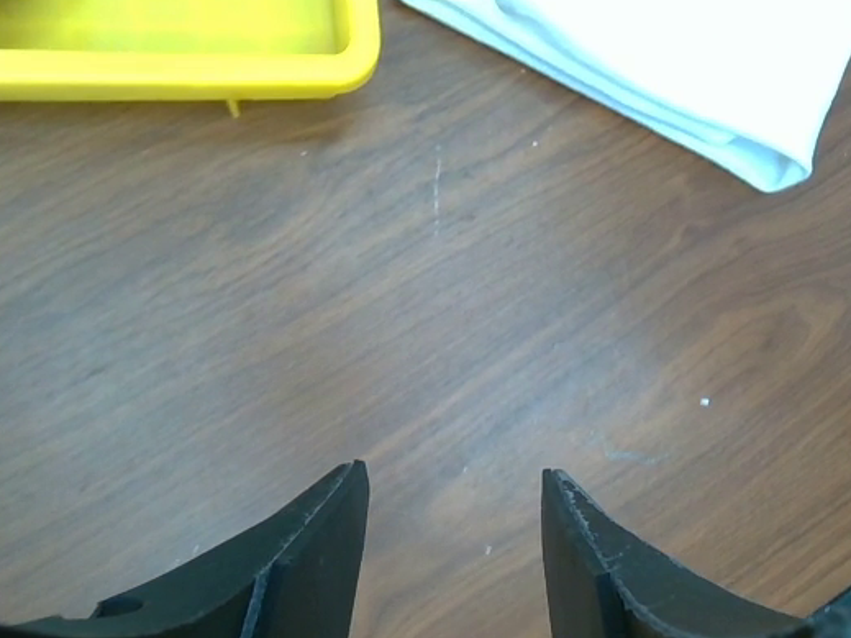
> sideways move needed to align with the white napkin at column 727, row 64, in meters? No need to be exact. Reply in plain English.
Roughly 0.14 m to the right.
> Give the lateral move that would center the gripper on the tray at column 232, row 40. Report lengths in meters. No need to be exact. Reply in plain English.
About 0.11 m to the left, I think.
> If the hand keeps moving straight where it points, how far until the fingertips are level with the tray at column 232, row 40, in meters? No need to be exact. Reply in plain English.
0.24 m ahead.
> How far in the gripper's pointing direction does the white napkin at column 727, row 64 lie beyond the fingertips, in meters? No need to be exact. Reply in plain English.
The white napkin at column 727, row 64: 0.28 m.
